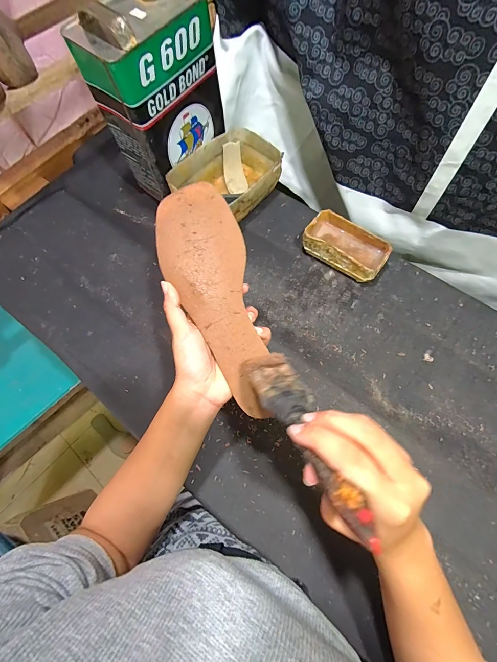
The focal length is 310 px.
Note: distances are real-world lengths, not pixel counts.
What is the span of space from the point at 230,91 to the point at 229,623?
77.1 cm

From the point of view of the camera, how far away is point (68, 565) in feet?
0.789

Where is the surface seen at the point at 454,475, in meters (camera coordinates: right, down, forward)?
(0.253, 0.178, 0.385)

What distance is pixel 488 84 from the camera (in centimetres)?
39.6

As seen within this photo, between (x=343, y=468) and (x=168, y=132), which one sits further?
(x=168, y=132)

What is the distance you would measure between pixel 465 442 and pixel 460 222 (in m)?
0.383

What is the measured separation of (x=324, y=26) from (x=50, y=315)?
2.069ft

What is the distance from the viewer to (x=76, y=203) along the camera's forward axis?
1.867 ft

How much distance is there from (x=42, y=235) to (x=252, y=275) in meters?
0.380

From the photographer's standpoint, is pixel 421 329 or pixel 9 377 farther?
pixel 9 377

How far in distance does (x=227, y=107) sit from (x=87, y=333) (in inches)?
20.04

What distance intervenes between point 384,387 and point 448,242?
35.7cm

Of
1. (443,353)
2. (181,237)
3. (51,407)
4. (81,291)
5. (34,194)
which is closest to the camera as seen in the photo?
(181,237)

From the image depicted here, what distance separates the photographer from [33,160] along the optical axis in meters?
0.614

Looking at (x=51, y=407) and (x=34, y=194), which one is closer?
(x=34, y=194)

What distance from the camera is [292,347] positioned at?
1.536 ft

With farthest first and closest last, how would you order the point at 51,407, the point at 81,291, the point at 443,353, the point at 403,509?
the point at 51,407 > the point at 81,291 > the point at 443,353 > the point at 403,509

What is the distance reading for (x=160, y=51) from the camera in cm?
37.9

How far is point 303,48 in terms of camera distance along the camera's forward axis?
50.8cm

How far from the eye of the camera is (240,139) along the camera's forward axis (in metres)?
0.554

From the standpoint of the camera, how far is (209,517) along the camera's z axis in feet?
1.323

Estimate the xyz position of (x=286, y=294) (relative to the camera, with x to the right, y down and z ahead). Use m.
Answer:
(0.063, -0.060, 0.522)

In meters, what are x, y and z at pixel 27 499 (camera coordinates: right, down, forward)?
(-0.816, 0.623, 1.154)
